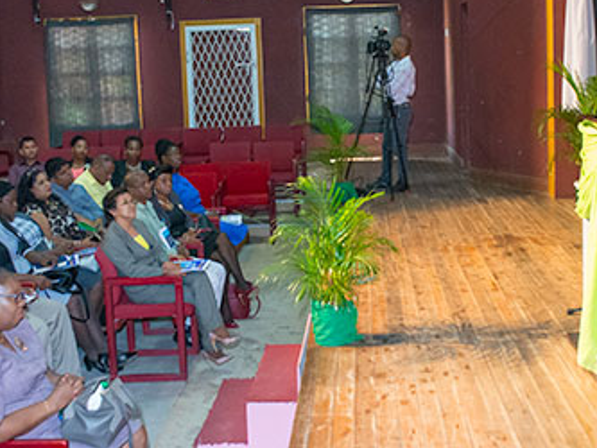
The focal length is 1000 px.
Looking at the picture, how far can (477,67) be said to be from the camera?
39.7 ft

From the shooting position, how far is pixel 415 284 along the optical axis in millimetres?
6190

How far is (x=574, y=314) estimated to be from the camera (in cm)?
517

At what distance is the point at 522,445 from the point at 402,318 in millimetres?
1883

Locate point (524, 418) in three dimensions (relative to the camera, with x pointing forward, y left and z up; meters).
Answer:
(3.74, -0.84, -0.73)

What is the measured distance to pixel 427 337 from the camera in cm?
493

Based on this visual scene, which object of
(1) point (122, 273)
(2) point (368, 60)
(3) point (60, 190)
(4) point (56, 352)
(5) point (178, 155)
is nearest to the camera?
(4) point (56, 352)

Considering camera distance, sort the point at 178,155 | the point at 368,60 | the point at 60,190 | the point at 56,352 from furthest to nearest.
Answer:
the point at 368,60, the point at 178,155, the point at 60,190, the point at 56,352

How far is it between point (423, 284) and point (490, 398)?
222 centimetres

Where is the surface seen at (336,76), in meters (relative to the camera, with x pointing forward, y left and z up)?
(16.17, -0.61, 2.38)

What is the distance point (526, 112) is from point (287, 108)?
21.3ft

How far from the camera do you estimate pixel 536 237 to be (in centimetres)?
756

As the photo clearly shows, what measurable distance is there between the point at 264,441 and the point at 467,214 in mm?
5200

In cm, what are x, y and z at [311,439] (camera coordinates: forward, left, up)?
(365, -5, -79)

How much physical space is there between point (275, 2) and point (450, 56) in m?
3.07

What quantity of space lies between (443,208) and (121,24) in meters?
8.56

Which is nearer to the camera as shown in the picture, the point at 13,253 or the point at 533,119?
the point at 13,253

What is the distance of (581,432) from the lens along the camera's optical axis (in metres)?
3.55

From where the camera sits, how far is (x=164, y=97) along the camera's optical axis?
16289 mm

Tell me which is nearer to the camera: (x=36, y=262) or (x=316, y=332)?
(x=316, y=332)

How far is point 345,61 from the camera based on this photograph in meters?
16.1

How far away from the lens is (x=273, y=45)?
16081 millimetres

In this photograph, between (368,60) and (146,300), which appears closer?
(146,300)
